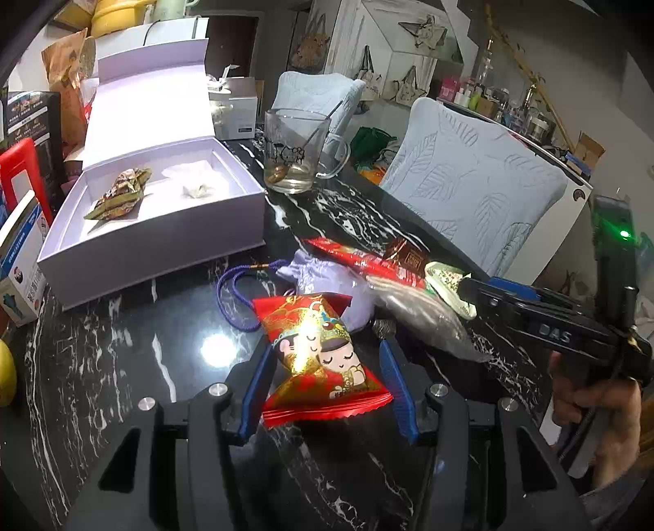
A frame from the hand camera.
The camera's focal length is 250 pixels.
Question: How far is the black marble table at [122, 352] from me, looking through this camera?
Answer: Around 131 mm.

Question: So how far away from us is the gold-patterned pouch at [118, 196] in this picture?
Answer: It's roughly 209 mm from the lens.

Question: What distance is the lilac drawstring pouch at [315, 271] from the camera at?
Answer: Approximately 184 mm.

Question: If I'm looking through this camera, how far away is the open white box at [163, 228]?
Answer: Around 165 mm.

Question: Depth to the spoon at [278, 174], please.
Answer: 305 mm.

